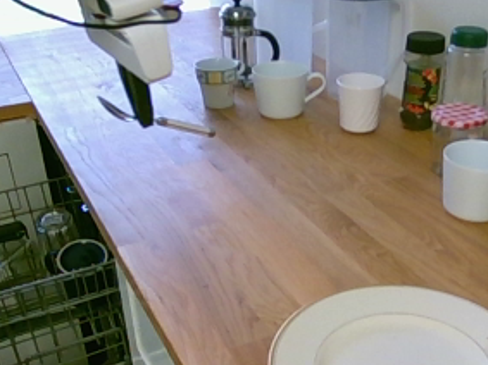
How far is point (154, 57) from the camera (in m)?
0.78
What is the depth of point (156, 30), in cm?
77.2
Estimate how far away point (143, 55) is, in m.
0.78
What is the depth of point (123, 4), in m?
0.75
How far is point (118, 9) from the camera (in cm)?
74.4
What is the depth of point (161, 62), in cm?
79.0
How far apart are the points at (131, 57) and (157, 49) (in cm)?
4.4
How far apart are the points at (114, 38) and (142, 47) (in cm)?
8.3
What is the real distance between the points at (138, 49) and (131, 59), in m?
0.04
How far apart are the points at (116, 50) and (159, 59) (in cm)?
9.3
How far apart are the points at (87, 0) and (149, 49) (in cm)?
9.5
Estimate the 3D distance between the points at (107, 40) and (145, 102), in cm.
9.2
